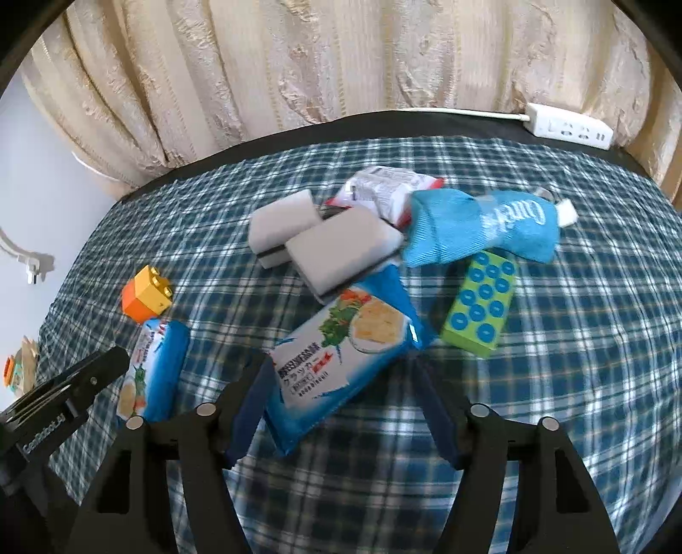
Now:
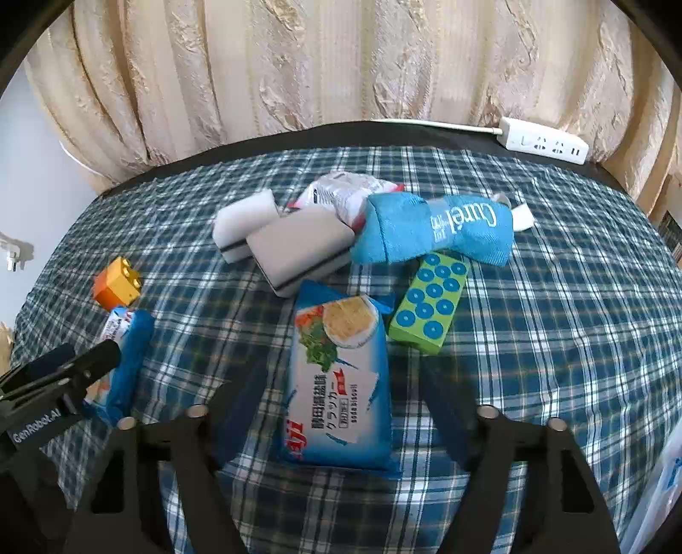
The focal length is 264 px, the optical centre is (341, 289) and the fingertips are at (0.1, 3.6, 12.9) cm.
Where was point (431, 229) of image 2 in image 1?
[481, 228]
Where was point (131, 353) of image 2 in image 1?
[167, 366]
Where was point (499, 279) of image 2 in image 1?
[544, 276]
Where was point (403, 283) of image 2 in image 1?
[452, 283]
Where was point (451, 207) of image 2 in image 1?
[499, 205]
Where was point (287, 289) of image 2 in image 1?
[334, 296]
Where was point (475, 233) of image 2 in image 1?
[525, 232]
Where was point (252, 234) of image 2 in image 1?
[293, 239]
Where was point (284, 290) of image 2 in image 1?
[331, 297]
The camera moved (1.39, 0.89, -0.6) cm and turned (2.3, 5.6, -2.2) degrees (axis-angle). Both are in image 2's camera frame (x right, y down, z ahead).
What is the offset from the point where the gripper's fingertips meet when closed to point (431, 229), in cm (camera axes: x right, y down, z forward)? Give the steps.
Same point in image 1: (481, 228)
Lens distortion: too large to triangulate
Depth by eye ~ 13.7 cm
Right of the camera ~ 5.0 cm
Down from the camera ~ -3.3 cm
Offset = (right, down, depth) - fingertips = (5.0, -3.3, 13.7) - (0.1, 3.6, 12.9) = (4.9, -6.9, 0.8) cm
Is that point where the fingertips would close? no
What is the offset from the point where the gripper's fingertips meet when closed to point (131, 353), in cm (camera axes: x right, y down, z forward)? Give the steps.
Same point in image 1: (167, 366)
Lens distortion: too large to triangulate
Depth by eye ~ 13.3 cm
Right of the camera ~ -14.4 cm
Down from the camera ~ 4.4 cm
Offset = (right, down, depth) - fingertips = (-14.4, 4.4, 13.3) - (0.1, 3.6, 12.9) = (-14.5, 0.8, 0.4) cm
Is that point where the fingertips would close? no
